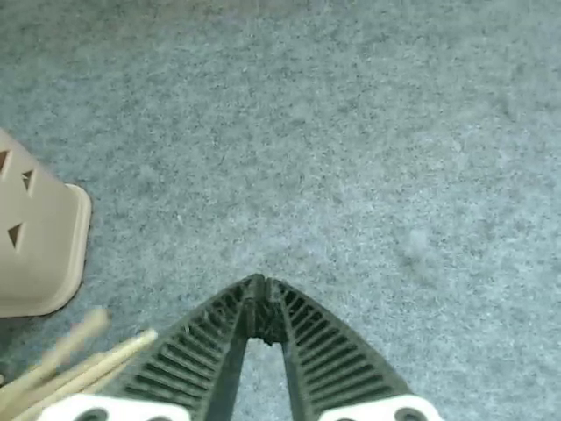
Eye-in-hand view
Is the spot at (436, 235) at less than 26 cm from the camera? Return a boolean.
True
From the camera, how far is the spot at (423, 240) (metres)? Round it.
0.20 m from the camera.
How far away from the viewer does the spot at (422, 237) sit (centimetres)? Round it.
Close to 20 cm.
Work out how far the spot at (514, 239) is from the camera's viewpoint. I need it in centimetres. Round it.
Its depth is about 19 cm.
